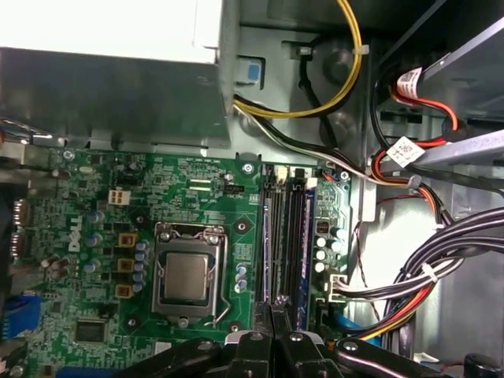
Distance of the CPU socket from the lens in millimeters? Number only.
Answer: 225
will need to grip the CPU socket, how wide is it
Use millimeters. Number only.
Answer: 50
